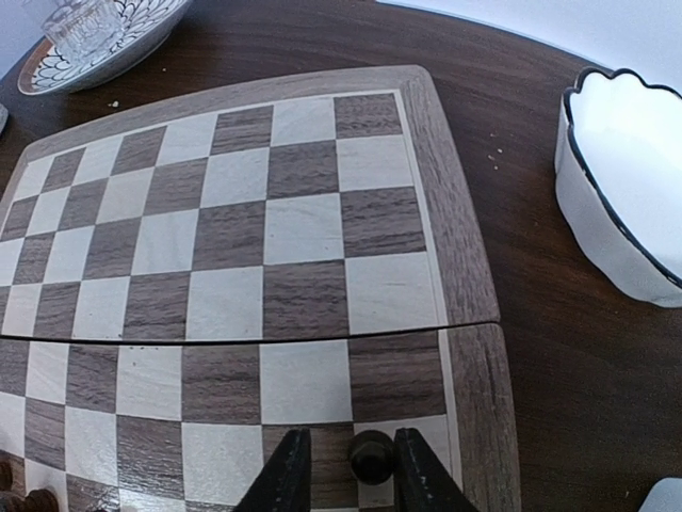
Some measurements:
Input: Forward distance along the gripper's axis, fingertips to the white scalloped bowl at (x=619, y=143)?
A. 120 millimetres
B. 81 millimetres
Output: A
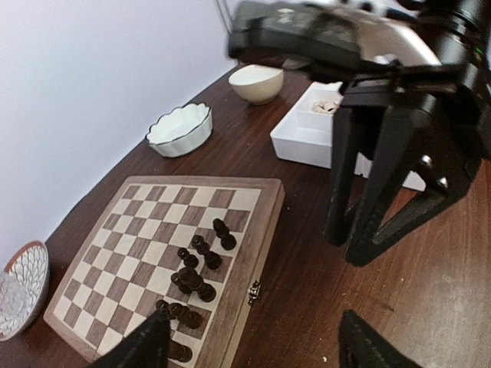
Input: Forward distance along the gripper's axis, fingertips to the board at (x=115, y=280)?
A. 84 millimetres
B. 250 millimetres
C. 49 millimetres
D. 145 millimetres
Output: D
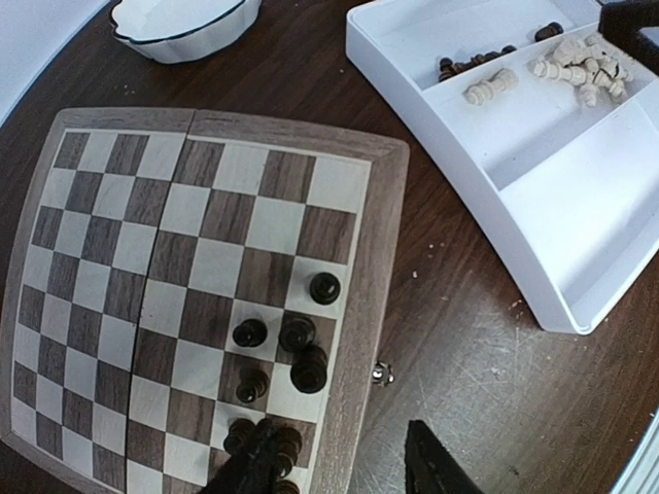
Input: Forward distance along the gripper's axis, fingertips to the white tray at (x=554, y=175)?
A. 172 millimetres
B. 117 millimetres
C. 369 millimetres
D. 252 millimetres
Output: A
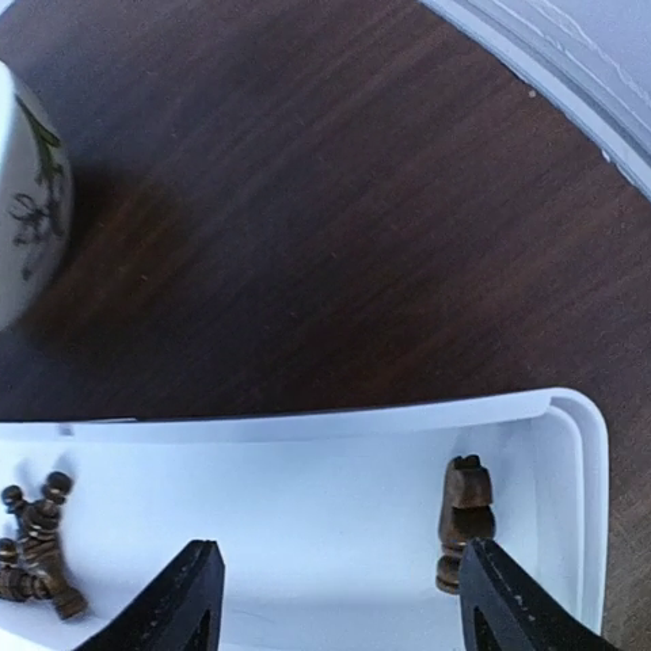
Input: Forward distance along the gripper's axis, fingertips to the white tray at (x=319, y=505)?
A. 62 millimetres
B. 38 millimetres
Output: B
